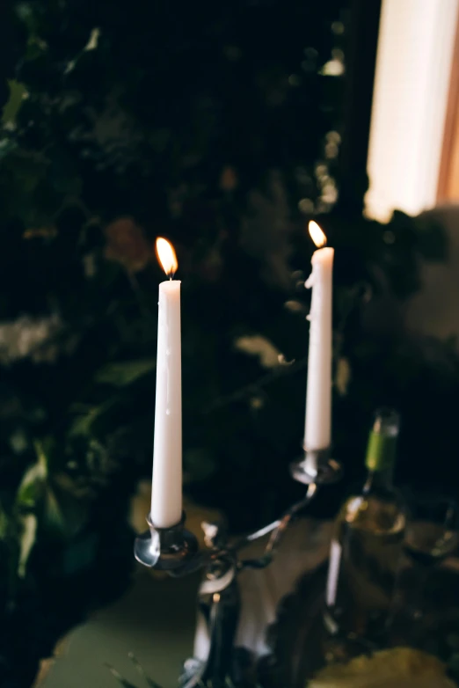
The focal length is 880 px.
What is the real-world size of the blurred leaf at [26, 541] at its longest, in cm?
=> 6.7
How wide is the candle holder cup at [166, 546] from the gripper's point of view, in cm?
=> 5.1
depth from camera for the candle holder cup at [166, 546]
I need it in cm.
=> 71.0
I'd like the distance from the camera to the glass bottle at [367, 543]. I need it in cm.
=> 96.0
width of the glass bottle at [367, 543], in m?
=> 0.075
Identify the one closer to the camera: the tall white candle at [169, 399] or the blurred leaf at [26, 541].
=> tall white candle
